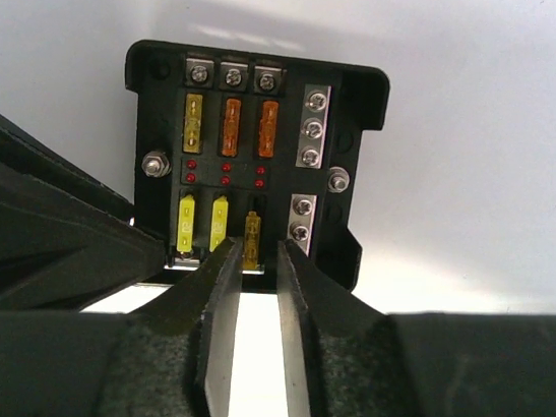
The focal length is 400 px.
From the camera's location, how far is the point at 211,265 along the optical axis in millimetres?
111

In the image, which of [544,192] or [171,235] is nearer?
[171,235]

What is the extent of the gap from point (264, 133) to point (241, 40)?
0.049 m

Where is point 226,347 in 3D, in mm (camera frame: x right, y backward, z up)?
(-15, -118, -41)

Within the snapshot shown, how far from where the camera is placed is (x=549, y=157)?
0.186 metres

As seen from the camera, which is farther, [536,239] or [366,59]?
[536,239]

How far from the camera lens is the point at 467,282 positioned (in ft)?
0.655

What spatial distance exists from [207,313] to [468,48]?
6.17 inches

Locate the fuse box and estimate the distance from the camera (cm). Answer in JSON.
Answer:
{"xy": [243, 145], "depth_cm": 14.0}

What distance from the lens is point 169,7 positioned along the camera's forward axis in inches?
5.95

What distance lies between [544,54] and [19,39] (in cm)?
21.6

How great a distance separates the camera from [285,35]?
0.159m

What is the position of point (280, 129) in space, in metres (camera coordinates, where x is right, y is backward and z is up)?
(0.001, -0.140, 0.028)

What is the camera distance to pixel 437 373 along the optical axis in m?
0.032

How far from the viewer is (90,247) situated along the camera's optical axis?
0.113 metres

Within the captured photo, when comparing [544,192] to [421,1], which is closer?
[421,1]

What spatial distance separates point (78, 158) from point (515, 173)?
0.639ft

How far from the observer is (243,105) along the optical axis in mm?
136
